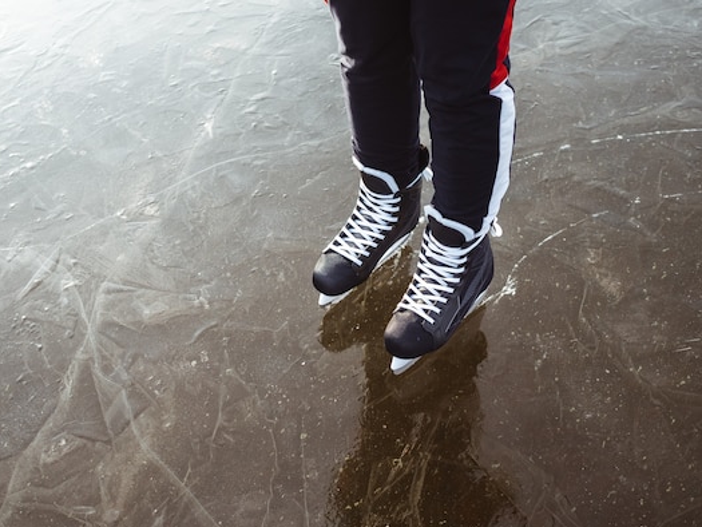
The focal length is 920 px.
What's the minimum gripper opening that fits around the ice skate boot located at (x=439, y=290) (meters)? 0.124 meters
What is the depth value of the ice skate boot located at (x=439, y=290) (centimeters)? 167.7 centimeters
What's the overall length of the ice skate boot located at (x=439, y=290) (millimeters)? 290 millimeters
